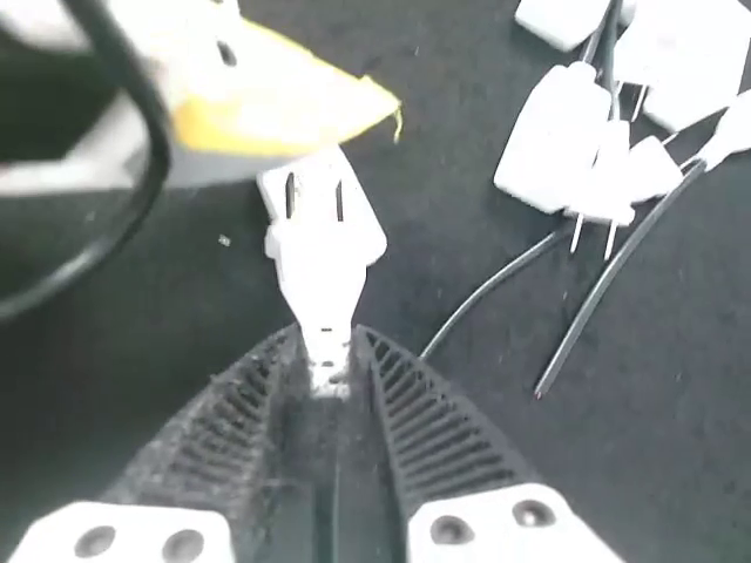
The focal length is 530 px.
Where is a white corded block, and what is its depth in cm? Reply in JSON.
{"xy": [554, 143], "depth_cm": 19.9}
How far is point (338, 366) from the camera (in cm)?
11.7
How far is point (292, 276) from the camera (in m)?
0.12
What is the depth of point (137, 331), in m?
0.18
